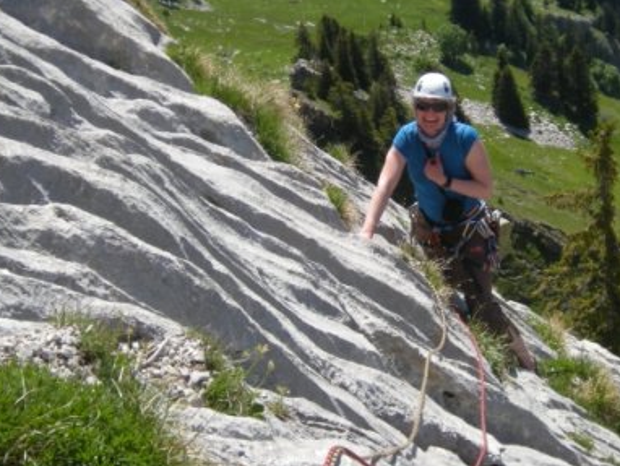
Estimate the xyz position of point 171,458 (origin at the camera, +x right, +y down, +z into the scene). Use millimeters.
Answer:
(-832, 1360, 6067)

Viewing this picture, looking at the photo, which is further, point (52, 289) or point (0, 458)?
point (52, 289)

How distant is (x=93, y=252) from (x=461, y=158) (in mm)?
5994

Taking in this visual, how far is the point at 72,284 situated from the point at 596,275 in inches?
1507

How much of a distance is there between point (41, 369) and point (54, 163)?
3.76 metres

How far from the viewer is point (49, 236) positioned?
872cm

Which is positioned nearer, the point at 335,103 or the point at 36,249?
the point at 36,249

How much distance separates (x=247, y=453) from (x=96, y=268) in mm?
2430

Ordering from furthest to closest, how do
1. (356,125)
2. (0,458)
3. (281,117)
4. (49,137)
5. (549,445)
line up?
1. (356,125)
2. (281,117)
3. (549,445)
4. (49,137)
5. (0,458)

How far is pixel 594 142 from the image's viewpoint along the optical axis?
42.5 m

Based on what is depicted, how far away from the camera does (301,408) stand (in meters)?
8.52

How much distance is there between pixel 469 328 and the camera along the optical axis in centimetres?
1424

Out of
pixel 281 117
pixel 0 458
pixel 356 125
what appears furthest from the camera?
pixel 356 125

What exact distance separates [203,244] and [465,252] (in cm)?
542

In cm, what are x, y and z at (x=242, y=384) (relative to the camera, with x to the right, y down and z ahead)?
(-53, 121, 800)

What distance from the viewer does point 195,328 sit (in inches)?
343

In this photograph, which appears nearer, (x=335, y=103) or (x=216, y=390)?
(x=216, y=390)

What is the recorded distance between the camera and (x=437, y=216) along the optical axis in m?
14.5

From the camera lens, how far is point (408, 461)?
9.08 meters

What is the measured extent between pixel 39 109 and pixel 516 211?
208 feet

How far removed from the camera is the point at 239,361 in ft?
27.5

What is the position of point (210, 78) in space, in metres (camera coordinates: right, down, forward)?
(-1.67, -2.59, 16.88)

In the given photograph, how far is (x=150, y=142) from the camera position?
12423 millimetres
